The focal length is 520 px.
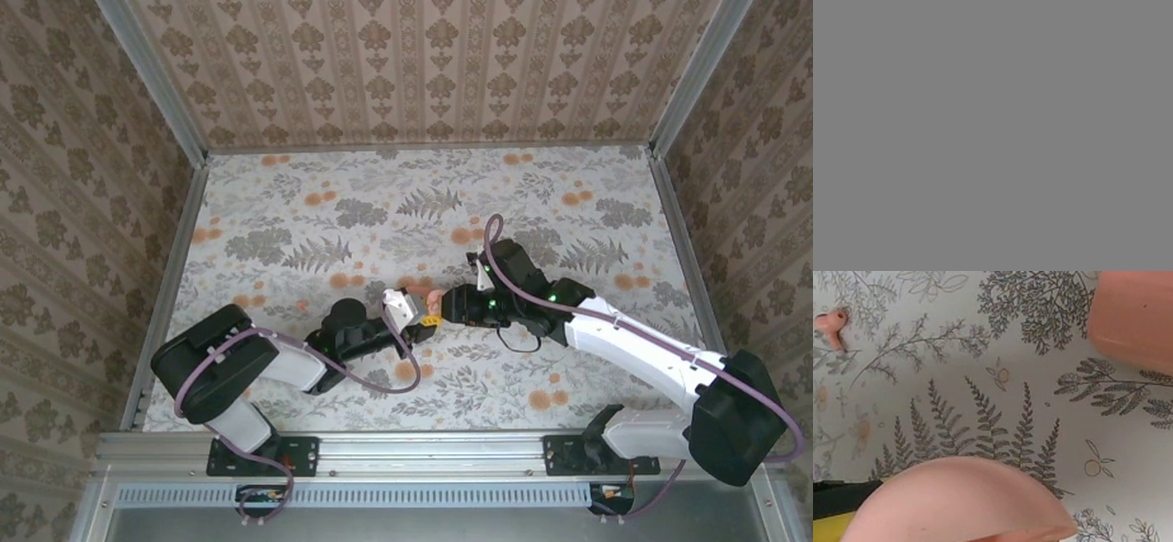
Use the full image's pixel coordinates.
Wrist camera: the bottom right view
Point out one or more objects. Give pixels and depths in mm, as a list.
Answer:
- loose earbud (831,324): 382 mm
- closed pink box (1161,313): 203 mm

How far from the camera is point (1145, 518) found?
218 millimetres

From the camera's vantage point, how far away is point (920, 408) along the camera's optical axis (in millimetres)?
325

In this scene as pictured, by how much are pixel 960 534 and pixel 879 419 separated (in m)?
0.27

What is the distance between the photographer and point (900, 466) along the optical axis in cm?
33.3

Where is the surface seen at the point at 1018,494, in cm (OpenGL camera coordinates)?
(0.5, -1.6, -9.5)

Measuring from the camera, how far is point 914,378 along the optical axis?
1.089ft

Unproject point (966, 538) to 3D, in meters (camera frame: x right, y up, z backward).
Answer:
(-0.005, -0.023, -0.090)

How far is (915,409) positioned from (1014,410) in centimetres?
7.9

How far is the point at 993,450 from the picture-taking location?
0.28 metres

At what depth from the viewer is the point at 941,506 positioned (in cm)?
9.3

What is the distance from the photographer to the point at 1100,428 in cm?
23.9

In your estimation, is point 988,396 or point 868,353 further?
point 868,353

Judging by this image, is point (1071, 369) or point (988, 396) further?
point (988, 396)

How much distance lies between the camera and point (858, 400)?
0.37 metres

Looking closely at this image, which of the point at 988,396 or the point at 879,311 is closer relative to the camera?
the point at 988,396
